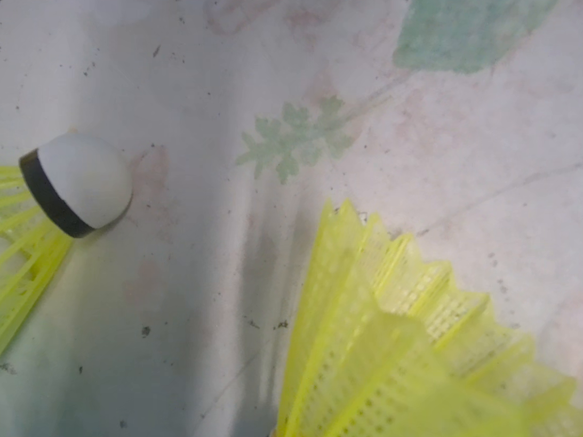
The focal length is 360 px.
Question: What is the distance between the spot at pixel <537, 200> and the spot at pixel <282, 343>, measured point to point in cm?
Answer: 7.6

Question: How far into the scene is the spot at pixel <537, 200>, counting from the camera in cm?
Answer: 9.1

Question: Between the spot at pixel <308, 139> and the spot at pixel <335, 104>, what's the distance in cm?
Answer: 1.2

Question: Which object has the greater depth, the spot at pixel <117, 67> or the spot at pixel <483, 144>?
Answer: spot at pixel <117, 67>

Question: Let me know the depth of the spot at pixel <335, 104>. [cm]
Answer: 11.0

